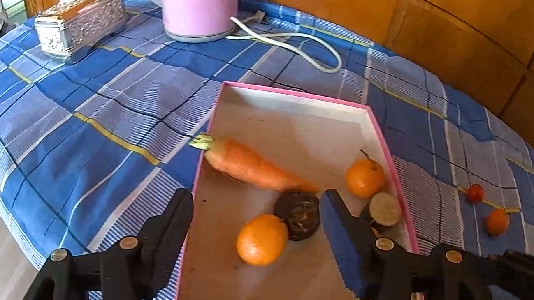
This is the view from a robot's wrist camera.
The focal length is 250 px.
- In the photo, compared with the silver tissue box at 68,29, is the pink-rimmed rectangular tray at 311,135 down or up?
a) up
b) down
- b
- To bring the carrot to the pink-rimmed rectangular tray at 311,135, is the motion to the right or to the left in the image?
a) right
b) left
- a
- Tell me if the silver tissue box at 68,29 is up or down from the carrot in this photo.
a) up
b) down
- a
